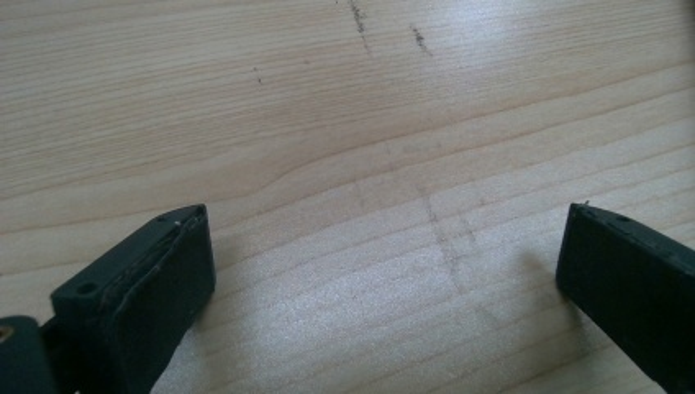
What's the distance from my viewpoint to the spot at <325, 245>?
About 10.2 centimetres from the camera.
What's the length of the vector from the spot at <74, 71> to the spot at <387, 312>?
Close to 14.3 centimetres.
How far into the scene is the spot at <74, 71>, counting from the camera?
Close to 13.3 centimetres.
